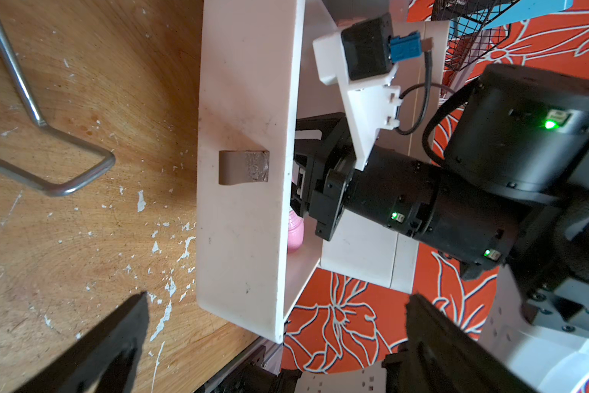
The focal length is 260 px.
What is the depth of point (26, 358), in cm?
17.1
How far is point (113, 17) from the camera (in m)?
0.20
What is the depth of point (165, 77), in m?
0.25
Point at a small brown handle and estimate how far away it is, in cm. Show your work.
Location: (243, 167)
Opposite edges: (218, 168), (268, 168)
Apparent size = 268 − 218 = 50 px
Real size ≈ 3.1 cm
Depth = focal length × real size ÷ apparent size = 260 × 3.1 ÷ 50 = 16.1 cm
